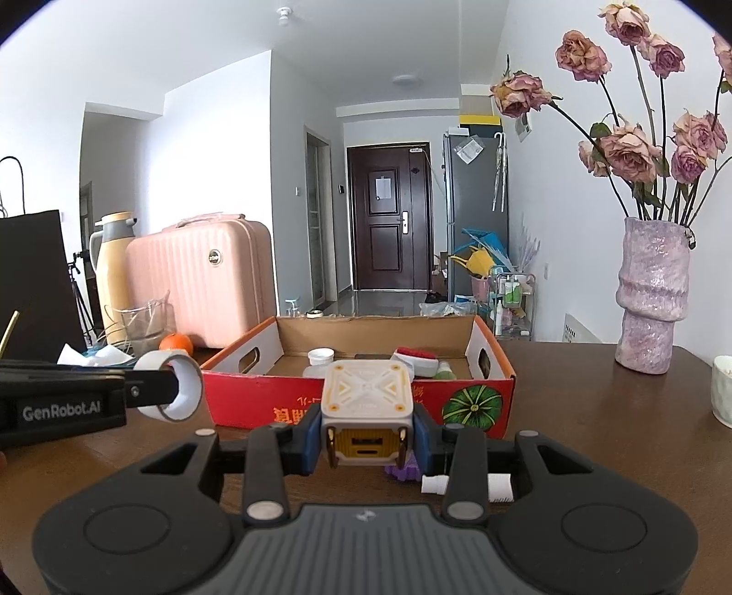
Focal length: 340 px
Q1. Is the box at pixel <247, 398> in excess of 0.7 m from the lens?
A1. nope

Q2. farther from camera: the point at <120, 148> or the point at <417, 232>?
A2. the point at <417, 232>

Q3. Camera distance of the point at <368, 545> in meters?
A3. around 0.05 m

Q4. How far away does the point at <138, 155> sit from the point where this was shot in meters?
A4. around 2.77 m

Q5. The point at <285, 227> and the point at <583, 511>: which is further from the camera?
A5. the point at <285, 227>

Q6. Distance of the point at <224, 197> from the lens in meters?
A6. around 2.71 m

